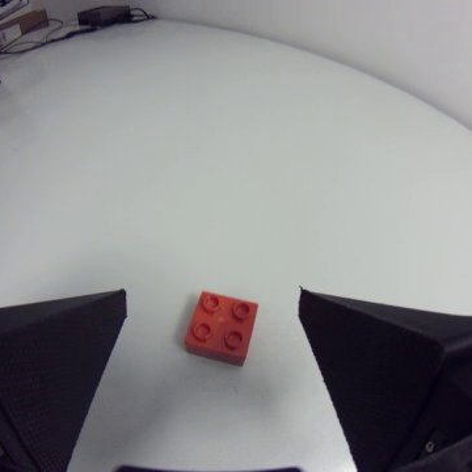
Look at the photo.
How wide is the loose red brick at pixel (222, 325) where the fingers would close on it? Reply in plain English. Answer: The estimated width of the loose red brick at pixel (222, 325) is 1.3 inches.
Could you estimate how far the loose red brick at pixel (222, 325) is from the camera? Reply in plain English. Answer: The distance between the lens and the loose red brick at pixel (222, 325) is 5.7 inches.
